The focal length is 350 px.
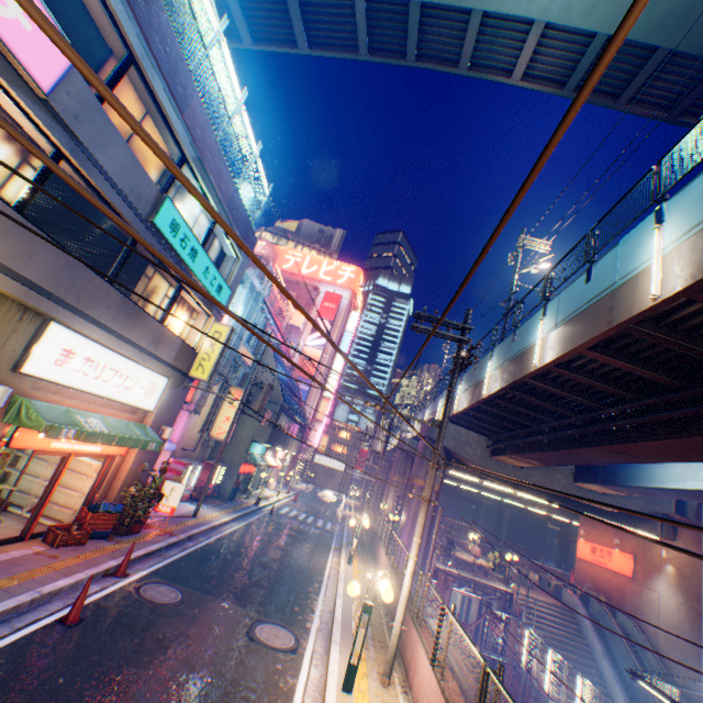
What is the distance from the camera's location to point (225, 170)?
41.2 feet

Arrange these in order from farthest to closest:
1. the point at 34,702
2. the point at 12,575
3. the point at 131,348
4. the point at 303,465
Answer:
the point at 303,465
the point at 131,348
the point at 12,575
the point at 34,702

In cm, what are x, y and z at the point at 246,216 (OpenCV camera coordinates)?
(-447, -573, 1498)

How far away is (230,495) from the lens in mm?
24078

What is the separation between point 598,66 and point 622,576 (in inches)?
1435

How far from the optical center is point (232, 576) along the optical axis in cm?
1197

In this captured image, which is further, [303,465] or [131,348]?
[303,465]

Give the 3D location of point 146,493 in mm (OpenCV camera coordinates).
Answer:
(-7285, 5059, 12500)

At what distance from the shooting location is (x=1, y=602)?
6.68m

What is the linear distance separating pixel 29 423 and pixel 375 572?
51.9ft

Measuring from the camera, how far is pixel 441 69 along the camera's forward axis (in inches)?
722

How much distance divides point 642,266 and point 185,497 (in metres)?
21.6

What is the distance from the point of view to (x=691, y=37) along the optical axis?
13.4m

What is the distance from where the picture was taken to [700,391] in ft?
30.5

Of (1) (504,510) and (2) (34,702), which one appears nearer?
(2) (34,702)

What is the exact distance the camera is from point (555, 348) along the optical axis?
11164mm

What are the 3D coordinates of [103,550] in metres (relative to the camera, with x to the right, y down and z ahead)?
(-7.18, 5.78, 10.19)

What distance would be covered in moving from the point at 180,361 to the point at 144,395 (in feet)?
6.05

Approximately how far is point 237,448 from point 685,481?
24537 mm

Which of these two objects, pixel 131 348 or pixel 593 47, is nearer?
pixel 131 348

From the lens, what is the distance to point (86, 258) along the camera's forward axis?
8.98m

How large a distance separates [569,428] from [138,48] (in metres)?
19.0

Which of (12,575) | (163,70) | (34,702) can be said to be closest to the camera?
(34,702)
